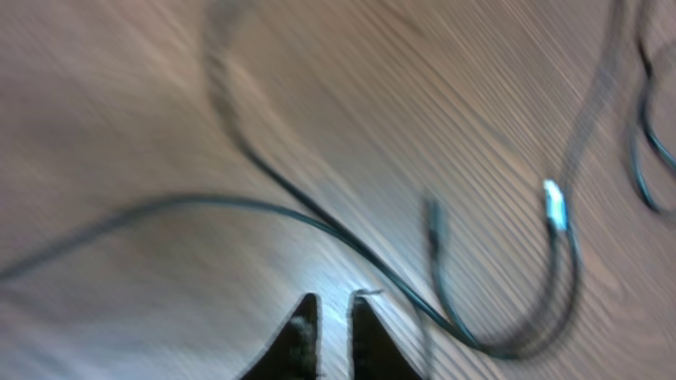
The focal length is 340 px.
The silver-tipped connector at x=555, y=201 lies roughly 0.24 metres from the fingertips.
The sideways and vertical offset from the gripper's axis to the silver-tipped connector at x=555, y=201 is 0.17 metres to the right and 0.05 metres down.
